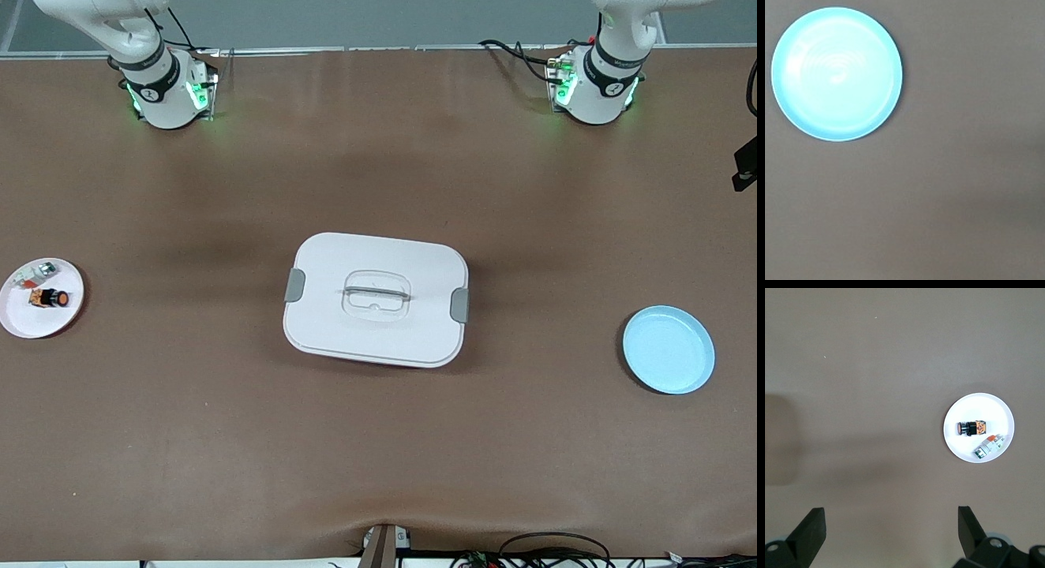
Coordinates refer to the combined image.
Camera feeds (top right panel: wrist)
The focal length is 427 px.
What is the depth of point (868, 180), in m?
0.640
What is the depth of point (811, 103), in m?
0.617
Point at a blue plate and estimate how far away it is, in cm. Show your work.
Position in the image: (837, 74)
Opposite edges: (837, 7), (837, 141)
Size in pixels = 141 - 7 = 134 px
True size ≈ 18.6 cm
Distance from the camera = focal length * true size / size in pixels = 427 * 18.6 / 134 = 59.3 cm
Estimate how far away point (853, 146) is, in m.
0.632
